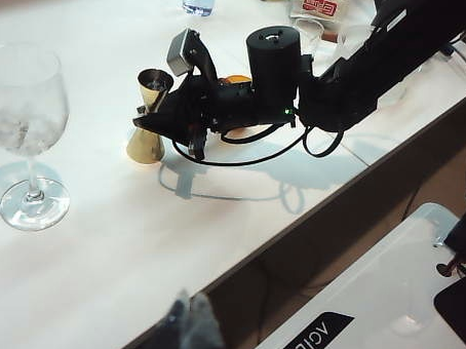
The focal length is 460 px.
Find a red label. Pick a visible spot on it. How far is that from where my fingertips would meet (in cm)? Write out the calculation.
Where the fingertips would meet: pixel (189, 318), depth ≈ 9.5 cm
Red label: pixel (326, 7), depth ≈ 96.4 cm
Forward = object depth - fingertip depth = 96.4 - 9.5 = 86.9 cm
Right of the fingertips ≈ 20.0 cm
Down from the fingertips ≈ -29.4 cm
Straight-line distance = √(forward² + right² + down²) = √(86.9² + 20.0² + (-29.4)²) = 93.9 cm
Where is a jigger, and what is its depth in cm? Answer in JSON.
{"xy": [145, 148], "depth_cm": 61.8}
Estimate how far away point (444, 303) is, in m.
0.569
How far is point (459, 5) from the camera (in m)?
0.420
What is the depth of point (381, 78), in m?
0.488
